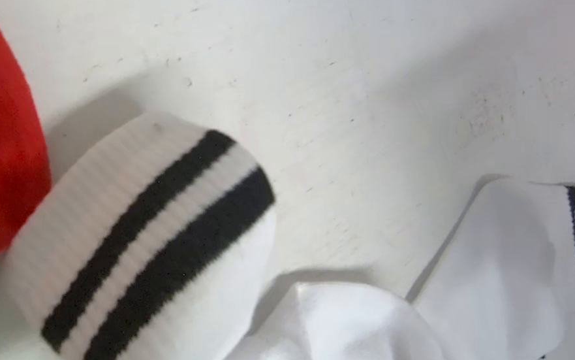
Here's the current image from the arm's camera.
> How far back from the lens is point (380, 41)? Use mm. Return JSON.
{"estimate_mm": 235}
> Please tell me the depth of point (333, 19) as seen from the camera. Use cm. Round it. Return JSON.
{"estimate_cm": 21}
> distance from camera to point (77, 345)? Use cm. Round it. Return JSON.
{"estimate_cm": 9}
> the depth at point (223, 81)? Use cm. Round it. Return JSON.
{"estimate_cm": 17}
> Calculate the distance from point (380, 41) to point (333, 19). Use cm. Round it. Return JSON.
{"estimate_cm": 3}
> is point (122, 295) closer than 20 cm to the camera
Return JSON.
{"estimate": true}
